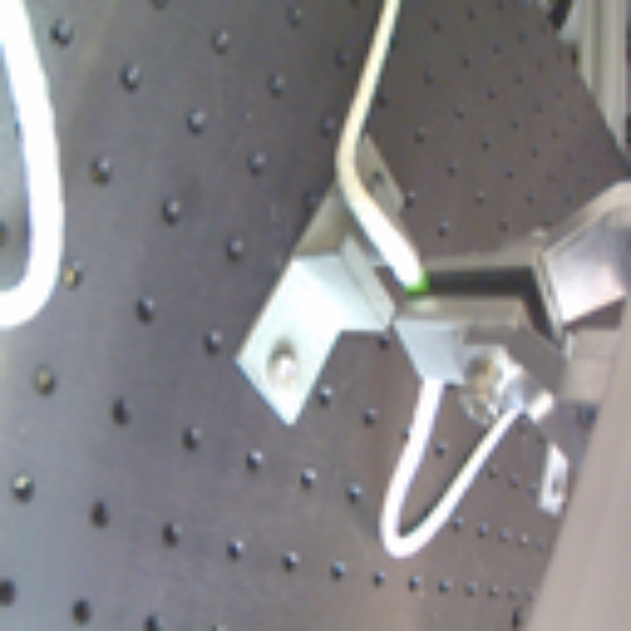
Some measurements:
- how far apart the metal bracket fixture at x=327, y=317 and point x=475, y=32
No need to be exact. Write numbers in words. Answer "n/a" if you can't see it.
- One hundred fifty-five millimetres.
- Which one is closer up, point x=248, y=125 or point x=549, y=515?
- Point x=248, y=125.
